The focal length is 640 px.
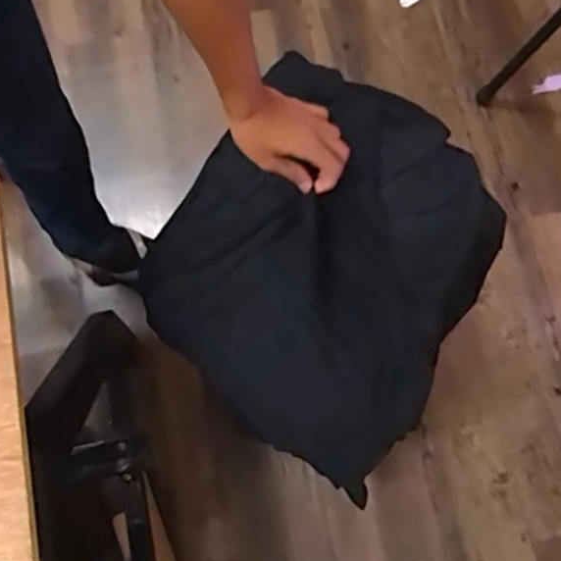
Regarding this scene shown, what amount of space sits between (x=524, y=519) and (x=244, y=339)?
31.18 inches

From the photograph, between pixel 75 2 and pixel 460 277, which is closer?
pixel 460 277

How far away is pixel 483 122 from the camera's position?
57.06 inches

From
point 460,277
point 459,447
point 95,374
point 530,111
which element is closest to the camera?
point 460,277

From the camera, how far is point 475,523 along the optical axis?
4.013 ft

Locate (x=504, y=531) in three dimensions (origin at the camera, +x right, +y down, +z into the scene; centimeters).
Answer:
(42.3, 47.3, 122.0)

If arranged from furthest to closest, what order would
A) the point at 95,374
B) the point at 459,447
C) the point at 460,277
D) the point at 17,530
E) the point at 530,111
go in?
the point at 530,111 > the point at 459,447 > the point at 95,374 > the point at 460,277 > the point at 17,530

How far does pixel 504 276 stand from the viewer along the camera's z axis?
1349 mm

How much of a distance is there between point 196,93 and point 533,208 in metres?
0.795

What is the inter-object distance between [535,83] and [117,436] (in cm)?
120.4

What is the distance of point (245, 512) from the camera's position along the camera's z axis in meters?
1.220

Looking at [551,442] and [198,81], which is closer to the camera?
[551,442]

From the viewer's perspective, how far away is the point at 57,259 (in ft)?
4.393

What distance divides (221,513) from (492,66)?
3.787 ft

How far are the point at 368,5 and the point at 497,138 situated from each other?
451 mm

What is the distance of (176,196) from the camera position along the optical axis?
138.1cm

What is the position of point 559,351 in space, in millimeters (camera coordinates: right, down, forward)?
(567, 145, 1312)

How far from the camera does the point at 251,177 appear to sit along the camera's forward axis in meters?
0.779

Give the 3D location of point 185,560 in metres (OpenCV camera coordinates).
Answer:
(-0.175, 0.518, 1.186)

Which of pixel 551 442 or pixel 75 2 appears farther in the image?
pixel 75 2

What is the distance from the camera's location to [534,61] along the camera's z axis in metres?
1.483

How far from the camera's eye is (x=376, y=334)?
74.0cm

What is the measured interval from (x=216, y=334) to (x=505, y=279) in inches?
31.64
